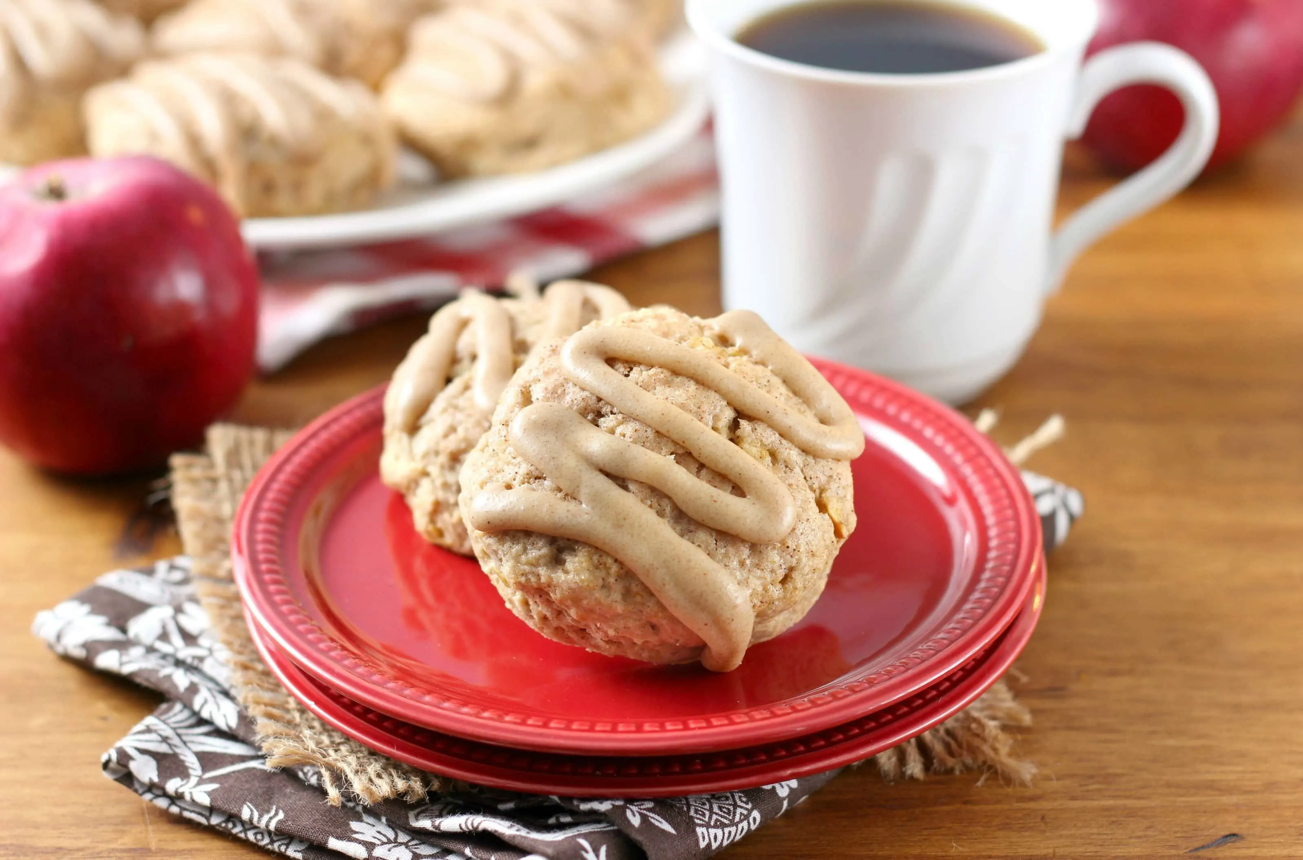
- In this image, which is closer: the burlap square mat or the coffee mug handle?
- Closer: the burlap square mat
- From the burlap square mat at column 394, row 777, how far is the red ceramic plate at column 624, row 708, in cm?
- Estimated: 4.6 cm.
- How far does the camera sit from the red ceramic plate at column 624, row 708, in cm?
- 39.2 cm from the camera.
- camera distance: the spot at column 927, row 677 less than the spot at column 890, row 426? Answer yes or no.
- Yes.
